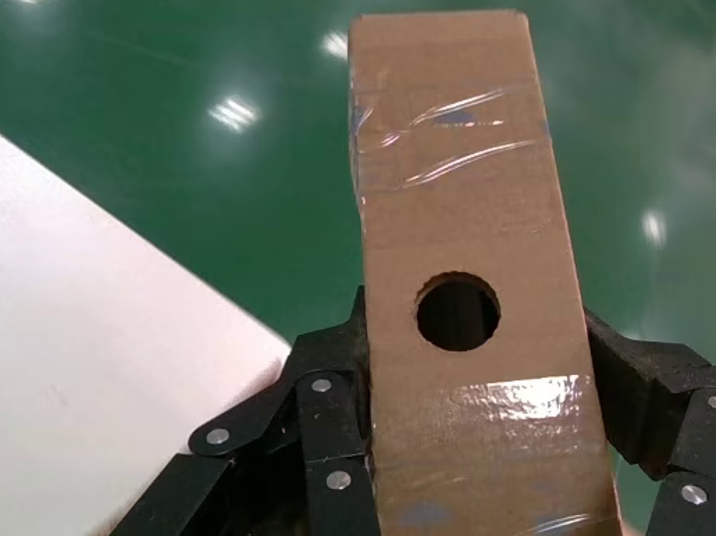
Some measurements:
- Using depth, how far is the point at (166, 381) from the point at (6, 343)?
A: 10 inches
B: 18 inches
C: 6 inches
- C
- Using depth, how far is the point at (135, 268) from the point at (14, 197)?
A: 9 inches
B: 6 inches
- B
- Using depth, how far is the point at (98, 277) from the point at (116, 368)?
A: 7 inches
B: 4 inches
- B
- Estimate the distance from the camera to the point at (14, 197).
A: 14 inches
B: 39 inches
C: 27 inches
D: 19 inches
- C
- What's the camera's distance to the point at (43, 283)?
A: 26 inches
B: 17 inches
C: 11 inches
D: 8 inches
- A
